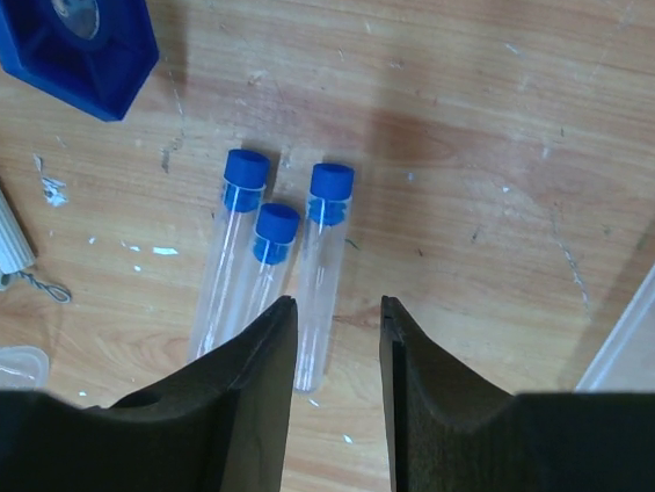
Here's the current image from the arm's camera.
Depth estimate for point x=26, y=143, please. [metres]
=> Around 0.168 m
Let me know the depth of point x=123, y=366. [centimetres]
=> Around 19.9 cm
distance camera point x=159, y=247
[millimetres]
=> Around 176 mm
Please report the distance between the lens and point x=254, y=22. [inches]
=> Around 5.6 in
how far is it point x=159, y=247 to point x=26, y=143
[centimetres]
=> Around 5.4 cm
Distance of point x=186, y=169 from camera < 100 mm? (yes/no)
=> No
